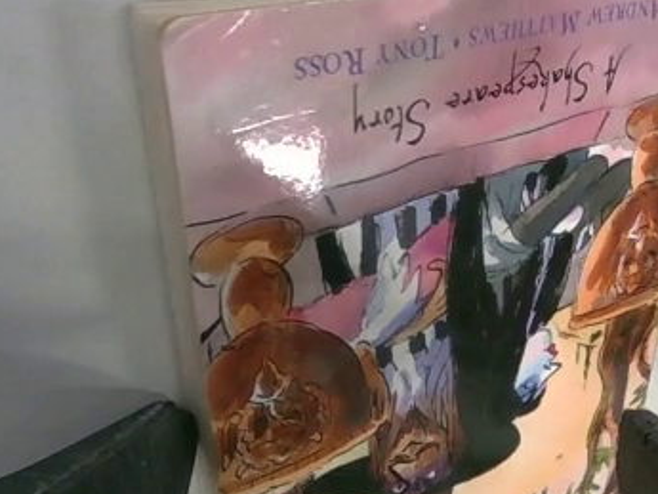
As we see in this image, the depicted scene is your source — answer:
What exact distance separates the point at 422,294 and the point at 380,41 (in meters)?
0.049

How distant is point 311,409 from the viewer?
0.507ft

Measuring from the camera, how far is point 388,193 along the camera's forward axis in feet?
0.478

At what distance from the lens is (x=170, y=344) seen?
0.147m

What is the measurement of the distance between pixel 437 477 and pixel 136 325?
8.0cm

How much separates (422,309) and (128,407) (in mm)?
57

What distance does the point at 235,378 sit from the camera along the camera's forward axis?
143mm

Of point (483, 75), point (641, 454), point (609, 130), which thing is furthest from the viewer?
point (609, 130)

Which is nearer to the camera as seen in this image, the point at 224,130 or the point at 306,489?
the point at 224,130

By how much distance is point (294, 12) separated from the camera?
4.93 inches

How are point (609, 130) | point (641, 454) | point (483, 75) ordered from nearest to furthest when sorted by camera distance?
point (641, 454) < point (483, 75) < point (609, 130)

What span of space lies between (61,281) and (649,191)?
0.421 ft

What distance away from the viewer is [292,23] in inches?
4.94

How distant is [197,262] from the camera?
13.1 cm

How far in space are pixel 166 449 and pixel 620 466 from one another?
0.078 meters

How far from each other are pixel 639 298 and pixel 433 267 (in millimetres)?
73

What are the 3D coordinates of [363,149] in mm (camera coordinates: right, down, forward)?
(6, -16, 140)

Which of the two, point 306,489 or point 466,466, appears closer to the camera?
point 306,489

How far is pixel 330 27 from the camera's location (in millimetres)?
129

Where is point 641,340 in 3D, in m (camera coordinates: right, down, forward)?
(0.083, 0.024, 0.209)

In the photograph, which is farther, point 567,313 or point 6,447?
point 567,313

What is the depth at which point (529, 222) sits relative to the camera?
0.167m

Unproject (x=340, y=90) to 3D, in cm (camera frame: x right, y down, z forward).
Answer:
(0.2, -2.4, 13.3)
